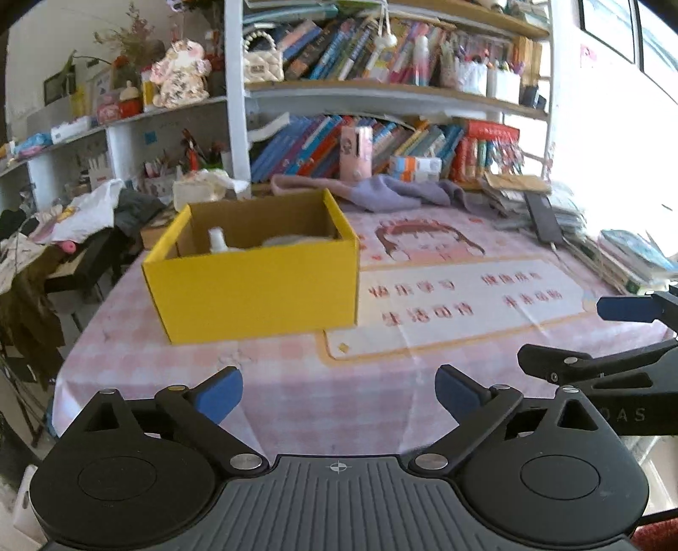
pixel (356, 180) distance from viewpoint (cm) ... 79.5
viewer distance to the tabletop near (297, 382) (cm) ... 32.2
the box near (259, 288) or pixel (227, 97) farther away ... pixel (227, 97)
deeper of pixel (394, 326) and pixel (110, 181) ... pixel (110, 181)
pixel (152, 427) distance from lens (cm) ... 7.9
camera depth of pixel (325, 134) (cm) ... 80.0
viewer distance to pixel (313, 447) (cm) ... 39.1
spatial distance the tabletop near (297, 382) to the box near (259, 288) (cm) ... 10.8
